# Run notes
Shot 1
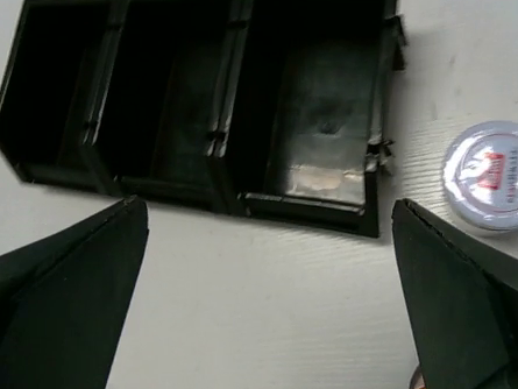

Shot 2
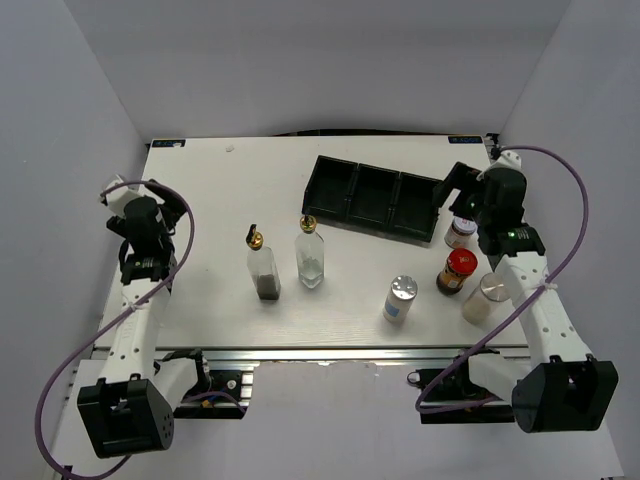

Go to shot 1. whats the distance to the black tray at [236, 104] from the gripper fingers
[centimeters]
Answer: I estimate 21 cm.
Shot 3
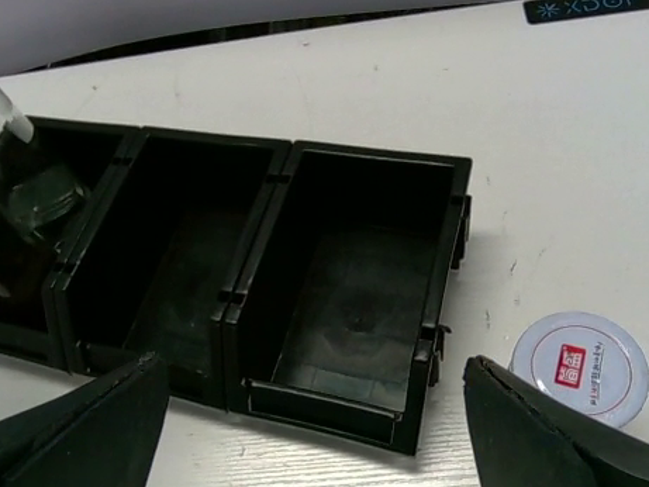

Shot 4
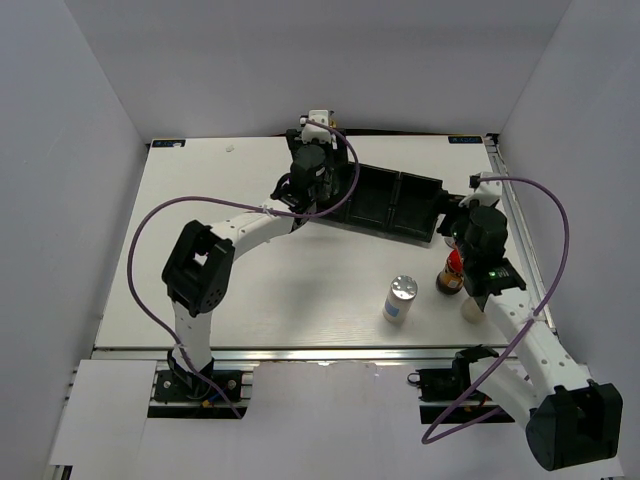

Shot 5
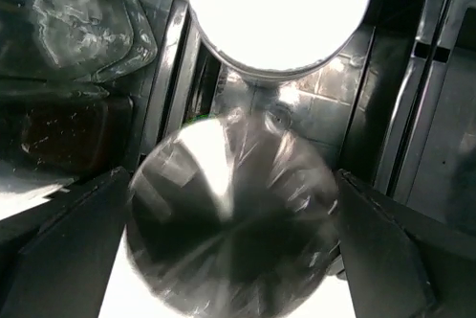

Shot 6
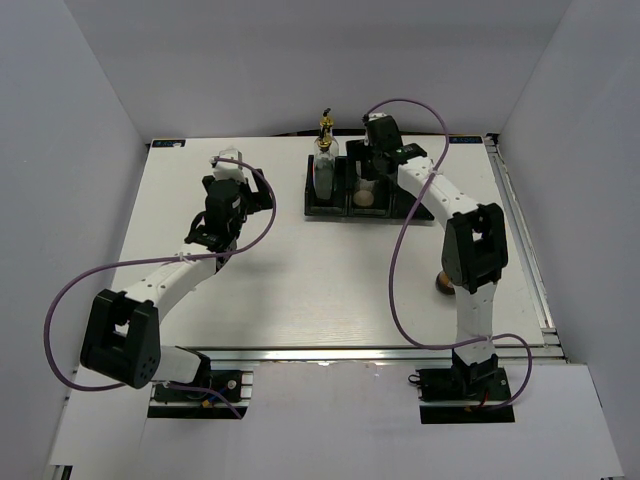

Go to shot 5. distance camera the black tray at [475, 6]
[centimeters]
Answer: The camera is 18 cm from the black tray at [475, 6].
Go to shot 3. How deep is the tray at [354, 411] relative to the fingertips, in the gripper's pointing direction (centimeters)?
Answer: 7 cm more.
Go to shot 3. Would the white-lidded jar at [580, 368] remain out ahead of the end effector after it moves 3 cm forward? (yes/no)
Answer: yes
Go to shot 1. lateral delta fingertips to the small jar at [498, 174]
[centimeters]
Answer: It's 12 cm right.
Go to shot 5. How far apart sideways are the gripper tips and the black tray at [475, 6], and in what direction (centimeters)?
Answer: Just about 12 cm right.
